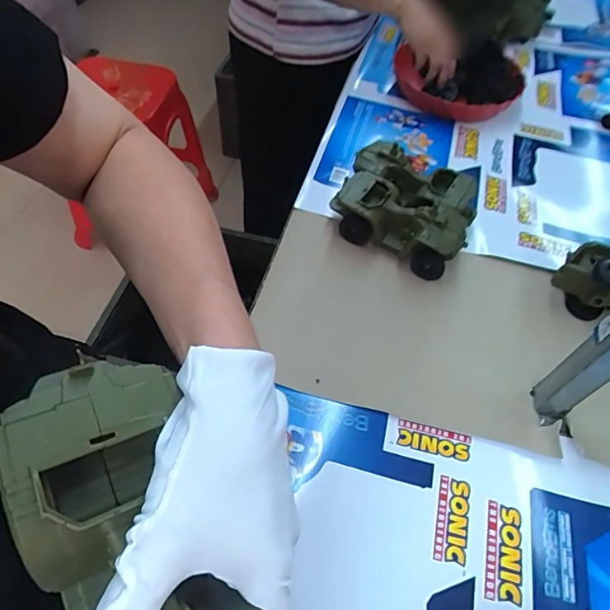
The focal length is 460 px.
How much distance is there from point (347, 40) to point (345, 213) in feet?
1.42

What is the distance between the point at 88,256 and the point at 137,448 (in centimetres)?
145.5

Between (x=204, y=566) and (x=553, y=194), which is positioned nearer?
(x=204, y=566)

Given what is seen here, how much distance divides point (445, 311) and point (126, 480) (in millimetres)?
489

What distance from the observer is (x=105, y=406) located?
0.674ft

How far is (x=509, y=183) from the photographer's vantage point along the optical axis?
76.7 centimetres

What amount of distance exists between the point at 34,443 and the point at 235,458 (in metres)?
0.08

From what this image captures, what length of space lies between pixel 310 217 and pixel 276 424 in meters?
0.51

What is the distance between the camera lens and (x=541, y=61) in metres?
0.99

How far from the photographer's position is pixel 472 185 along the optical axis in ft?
2.12

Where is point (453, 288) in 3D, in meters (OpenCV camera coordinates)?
(0.204, -0.022, 0.634)

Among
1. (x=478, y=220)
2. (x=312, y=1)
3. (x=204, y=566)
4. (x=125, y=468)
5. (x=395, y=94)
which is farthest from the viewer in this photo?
(x=395, y=94)

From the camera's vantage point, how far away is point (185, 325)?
23.2 cm

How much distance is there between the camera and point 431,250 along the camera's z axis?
0.59 m

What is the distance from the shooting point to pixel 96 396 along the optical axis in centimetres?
20.6

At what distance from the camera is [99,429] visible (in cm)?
20.1

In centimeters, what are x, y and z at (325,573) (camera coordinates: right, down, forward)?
(1.9, 24.9, 42.9)

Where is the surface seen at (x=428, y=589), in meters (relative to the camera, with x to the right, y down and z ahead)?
(0.113, 0.261, 0.423)

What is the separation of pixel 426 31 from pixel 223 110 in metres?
1.01

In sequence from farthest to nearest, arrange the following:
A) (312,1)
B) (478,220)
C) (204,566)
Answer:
1. (312,1)
2. (478,220)
3. (204,566)

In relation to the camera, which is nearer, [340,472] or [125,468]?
[125,468]

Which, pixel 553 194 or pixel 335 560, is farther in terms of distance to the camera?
pixel 553 194

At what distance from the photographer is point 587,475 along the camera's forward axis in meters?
0.48
